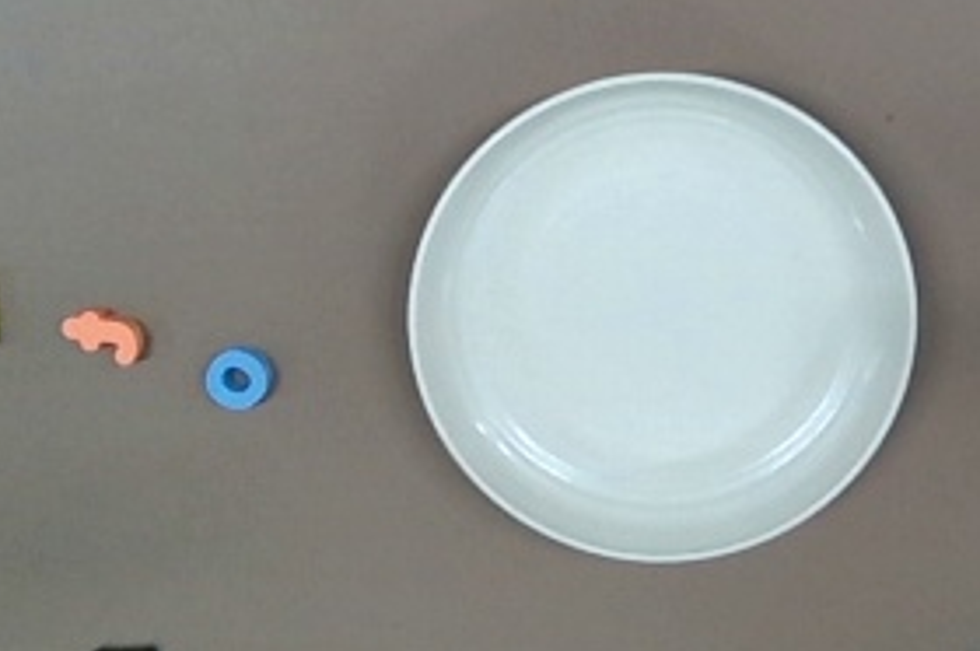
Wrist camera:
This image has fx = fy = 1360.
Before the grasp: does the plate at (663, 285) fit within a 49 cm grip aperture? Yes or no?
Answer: yes
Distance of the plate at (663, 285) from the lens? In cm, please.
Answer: Close to 54.7 cm.
